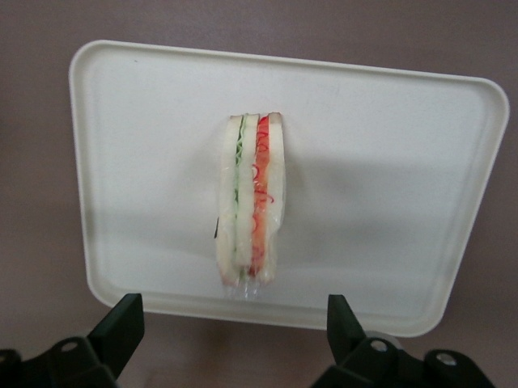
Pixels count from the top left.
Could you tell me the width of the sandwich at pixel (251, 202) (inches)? 2
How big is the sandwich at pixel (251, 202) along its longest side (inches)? 6
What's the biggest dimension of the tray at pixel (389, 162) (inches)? 15
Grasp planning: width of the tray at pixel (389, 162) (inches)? 11
